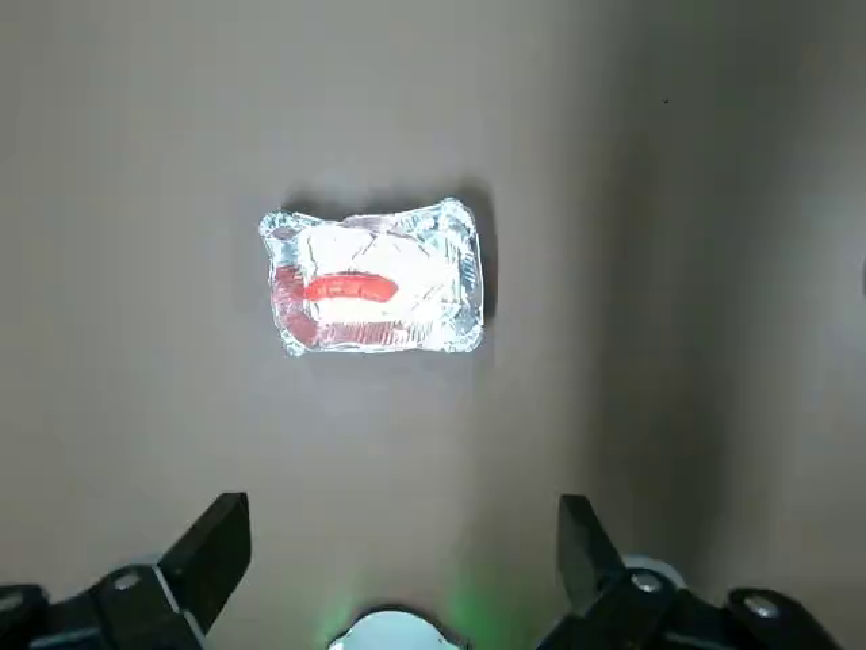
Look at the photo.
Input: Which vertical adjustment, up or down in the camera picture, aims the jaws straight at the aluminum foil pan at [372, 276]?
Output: up
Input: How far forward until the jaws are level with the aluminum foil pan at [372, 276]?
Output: 0.426 m
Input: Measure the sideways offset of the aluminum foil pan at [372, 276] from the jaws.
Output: left by 0.067 m
